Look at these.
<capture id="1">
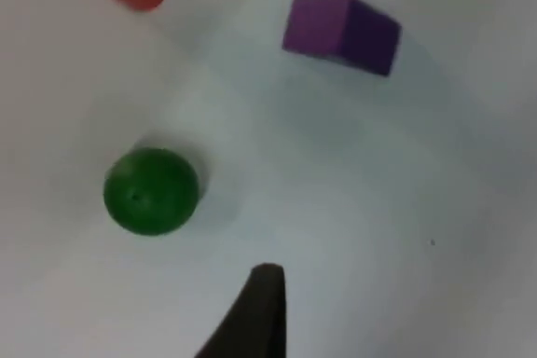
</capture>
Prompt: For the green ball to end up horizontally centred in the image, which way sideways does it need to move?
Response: right

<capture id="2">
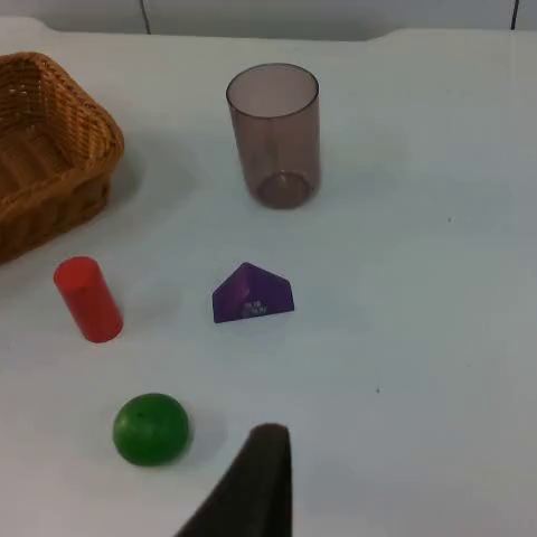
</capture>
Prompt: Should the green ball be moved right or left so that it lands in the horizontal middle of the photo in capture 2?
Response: right

